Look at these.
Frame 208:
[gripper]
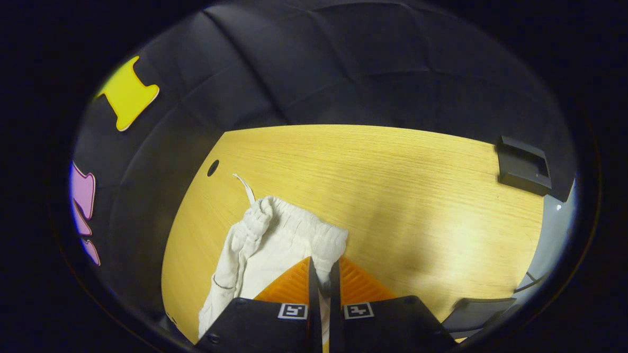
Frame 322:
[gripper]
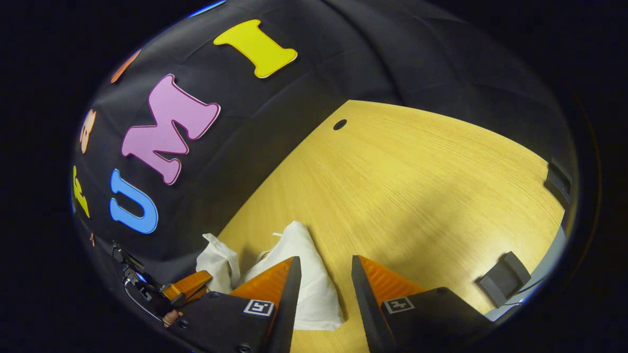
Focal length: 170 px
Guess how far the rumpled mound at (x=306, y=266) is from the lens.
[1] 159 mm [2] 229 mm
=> 2
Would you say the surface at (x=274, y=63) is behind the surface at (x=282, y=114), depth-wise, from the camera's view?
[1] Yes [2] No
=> 2
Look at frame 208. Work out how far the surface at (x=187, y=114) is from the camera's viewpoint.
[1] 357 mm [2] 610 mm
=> 1
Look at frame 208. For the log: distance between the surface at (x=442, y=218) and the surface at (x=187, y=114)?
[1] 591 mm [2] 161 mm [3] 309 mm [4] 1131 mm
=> 1
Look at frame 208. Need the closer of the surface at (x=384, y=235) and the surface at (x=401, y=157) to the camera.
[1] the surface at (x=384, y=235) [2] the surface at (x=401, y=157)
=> 1
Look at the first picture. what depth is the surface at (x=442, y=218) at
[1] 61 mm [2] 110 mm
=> 2
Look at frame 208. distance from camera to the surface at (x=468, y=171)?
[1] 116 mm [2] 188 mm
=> 1
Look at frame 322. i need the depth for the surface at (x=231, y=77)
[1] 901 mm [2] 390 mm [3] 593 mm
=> 2
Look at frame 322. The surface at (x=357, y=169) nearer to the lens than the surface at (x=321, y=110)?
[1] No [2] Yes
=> 2
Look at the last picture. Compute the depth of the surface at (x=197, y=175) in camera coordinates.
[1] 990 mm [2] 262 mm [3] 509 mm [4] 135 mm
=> 3
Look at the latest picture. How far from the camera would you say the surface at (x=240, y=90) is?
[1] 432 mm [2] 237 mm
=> 1
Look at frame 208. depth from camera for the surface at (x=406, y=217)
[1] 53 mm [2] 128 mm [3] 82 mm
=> 2
